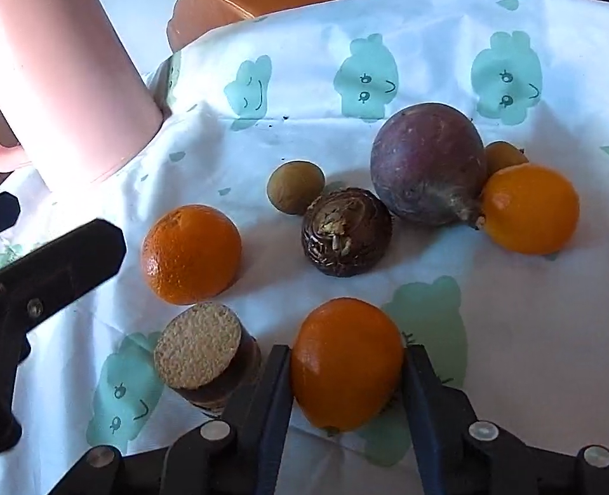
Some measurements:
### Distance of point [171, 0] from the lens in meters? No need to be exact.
1.80 m

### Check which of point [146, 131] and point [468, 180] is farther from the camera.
point [146, 131]

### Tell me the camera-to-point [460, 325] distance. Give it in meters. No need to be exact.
0.13 m

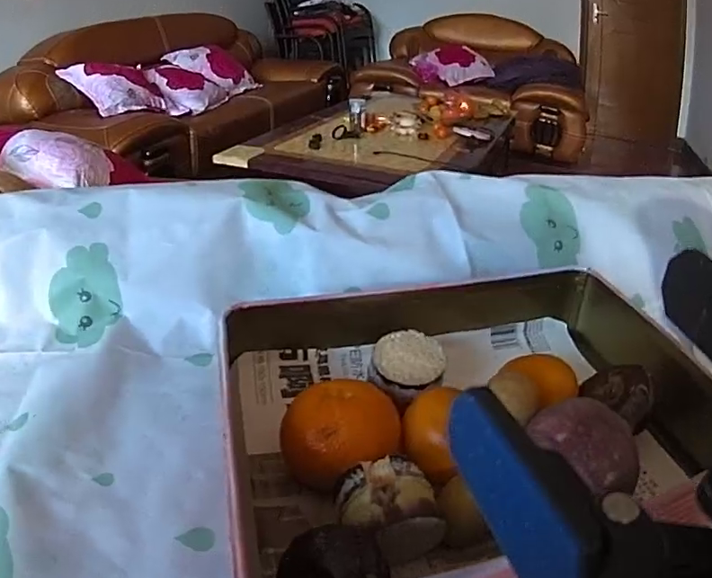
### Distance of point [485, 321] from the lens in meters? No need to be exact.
0.29 m

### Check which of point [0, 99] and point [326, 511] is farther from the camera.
point [0, 99]

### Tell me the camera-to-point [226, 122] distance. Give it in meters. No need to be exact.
2.39 m

